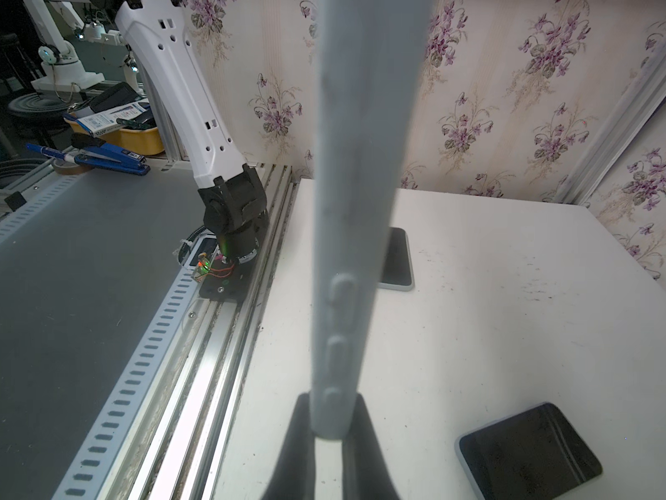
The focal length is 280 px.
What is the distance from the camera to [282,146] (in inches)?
27.69

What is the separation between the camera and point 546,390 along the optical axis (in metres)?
0.38

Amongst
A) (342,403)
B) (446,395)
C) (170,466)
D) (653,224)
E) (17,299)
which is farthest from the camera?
(653,224)

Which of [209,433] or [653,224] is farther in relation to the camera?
[653,224]

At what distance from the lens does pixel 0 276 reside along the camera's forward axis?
1.397 ft

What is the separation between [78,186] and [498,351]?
86.1 cm

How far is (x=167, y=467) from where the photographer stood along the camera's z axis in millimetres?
287

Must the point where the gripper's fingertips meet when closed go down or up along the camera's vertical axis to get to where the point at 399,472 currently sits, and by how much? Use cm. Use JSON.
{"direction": "down", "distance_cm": 17.2}

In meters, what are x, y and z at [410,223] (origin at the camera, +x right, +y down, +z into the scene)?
(0.164, -0.052, 0.601)

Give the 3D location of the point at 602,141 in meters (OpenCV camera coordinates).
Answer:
(0.615, -0.233, 0.654)

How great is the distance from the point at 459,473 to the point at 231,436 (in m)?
0.25

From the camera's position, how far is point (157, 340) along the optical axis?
1.237 ft

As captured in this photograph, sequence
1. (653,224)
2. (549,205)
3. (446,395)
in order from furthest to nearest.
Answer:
(549,205), (653,224), (446,395)

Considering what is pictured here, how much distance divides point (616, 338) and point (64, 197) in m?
1.03

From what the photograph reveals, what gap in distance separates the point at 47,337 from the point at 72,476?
184mm

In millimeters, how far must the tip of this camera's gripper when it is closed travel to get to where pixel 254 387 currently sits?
292

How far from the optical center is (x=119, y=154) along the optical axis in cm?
61.8

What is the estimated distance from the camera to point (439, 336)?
41.9 centimetres

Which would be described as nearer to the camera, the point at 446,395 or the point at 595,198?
the point at 446,395

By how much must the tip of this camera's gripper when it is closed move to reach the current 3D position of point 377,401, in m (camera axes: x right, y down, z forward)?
(0.058, 0.124, 0.254)

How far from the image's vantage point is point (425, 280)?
49.2cm

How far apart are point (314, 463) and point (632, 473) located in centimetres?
45.5

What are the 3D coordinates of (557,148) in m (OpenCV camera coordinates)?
(0.535, -0.227, 0.680)

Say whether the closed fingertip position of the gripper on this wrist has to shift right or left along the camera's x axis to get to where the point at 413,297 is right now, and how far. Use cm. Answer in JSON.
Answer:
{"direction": "right", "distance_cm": 13.6}

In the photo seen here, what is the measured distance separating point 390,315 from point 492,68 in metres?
0.53

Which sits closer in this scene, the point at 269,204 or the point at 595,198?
the point at 269,204

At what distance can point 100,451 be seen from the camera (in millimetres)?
290
